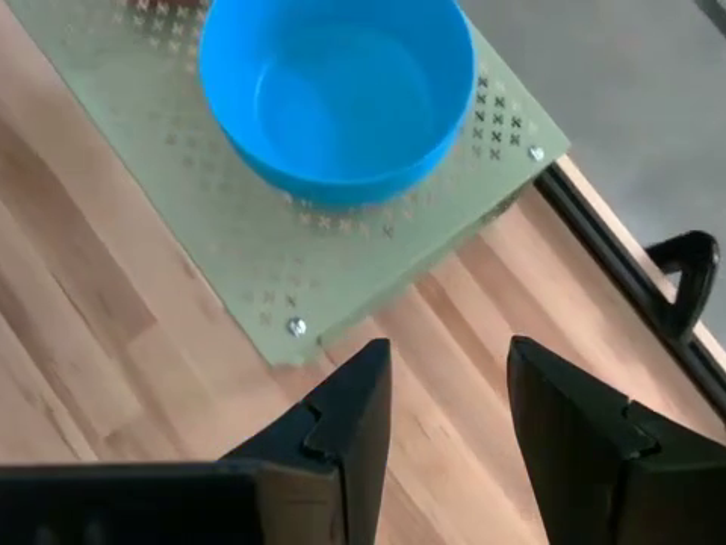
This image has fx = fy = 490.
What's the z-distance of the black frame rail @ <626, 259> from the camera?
From the look of it, the black frame rail @ <626, 259> is 39.8 cm from the camera.
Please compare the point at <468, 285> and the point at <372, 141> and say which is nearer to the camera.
Looking at the point at <468, 285> and the point at <372, 141>, the camera sits closer to the point at <372, 141>.
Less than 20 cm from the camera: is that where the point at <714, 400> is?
no
